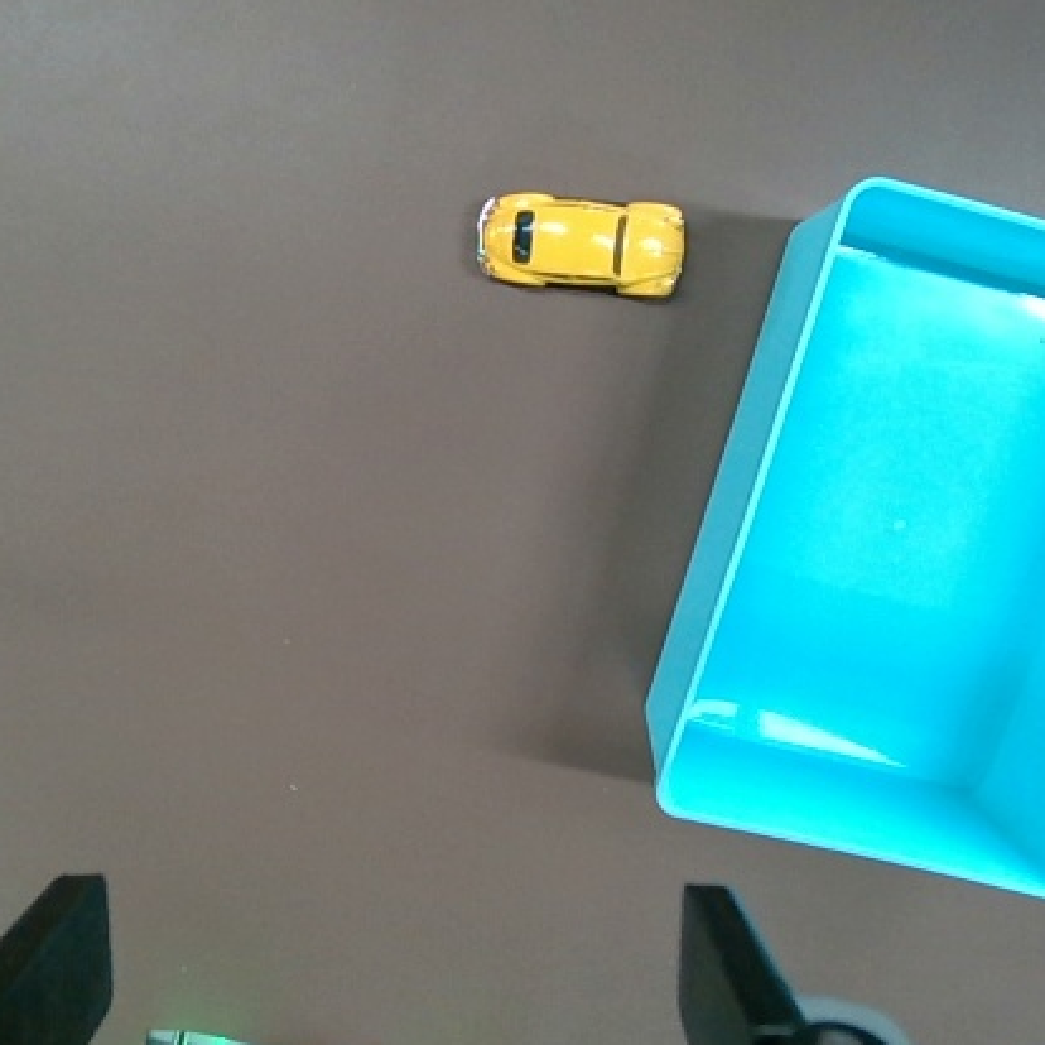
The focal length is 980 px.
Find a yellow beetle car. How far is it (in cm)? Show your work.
Location: (538, 241)
Endpoints: (477, 235), (683, 253)
Apparent size = sqrt((683 - 477)^2 + (253 - 235)^2) = 207 px
Actual size ≈ 10.8 cm
Depth = focal length * actual size / apparent size = 980 * 10.8 / 207 = 51.1 cm
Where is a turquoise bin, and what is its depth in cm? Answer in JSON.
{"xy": [985, 506], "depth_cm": 55.7}
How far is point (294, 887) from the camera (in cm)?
62.6
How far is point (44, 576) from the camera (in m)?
0.577
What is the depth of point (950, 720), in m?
0.590
